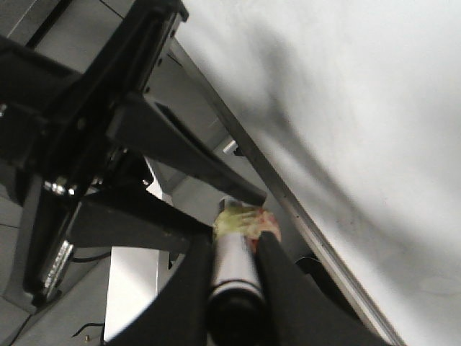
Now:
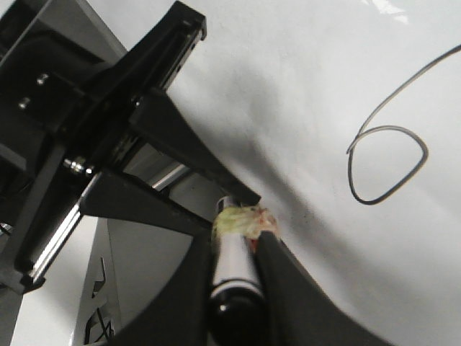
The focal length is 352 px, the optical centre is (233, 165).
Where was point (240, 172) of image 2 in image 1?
[275, 151]
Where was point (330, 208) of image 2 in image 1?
[380, 210]
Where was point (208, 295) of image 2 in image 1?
on the gripper
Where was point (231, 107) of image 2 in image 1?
[258, 78]
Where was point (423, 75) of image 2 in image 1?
out of view
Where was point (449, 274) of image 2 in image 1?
out of view
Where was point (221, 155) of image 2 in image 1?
[257, 133]
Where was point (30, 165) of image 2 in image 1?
moved
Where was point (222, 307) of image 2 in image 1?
moved
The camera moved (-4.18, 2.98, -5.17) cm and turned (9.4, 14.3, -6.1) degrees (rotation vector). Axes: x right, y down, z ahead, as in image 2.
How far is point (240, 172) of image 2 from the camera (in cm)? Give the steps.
In image 1: (275, 151)
Lens distortion: small
With the camera's turn undone = (275, 151) rotated by (-9.4, -14.3, 6.1) degrees = (185, 209)
Parallax in x = 185 - 240 = -55 px
Pixels from centre = 185 - 233 = -48 px
Depth = (focal length * move right - pixels from centre * move ahead) / parallax = (352 * (-4.18) - (-48) * (-5.17)) / (-55) = (-1471.36 - 248.16) / (-55) = -1719.52 / (-55) = 31.3 cm
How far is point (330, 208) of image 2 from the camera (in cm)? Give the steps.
In image 1: (380, 210)
Lens distortion: small
With the camera's turn undone = (380, 210) rotated by (-9.4, -14.3, 6.1) degrees = (280, 276)
Parallax in y = 276 - 208 = 68 px
Pixels from centre = 276 - 165 = 111 px
Depth = (focal length * move down - pixels from centre * move ahead) / parallax = (352 * 2.98 - 111 * (-5.17)) / 68 = (1048.96 - (-573.87)) / 68 = 1622.83 / 68 = 23.9 cm
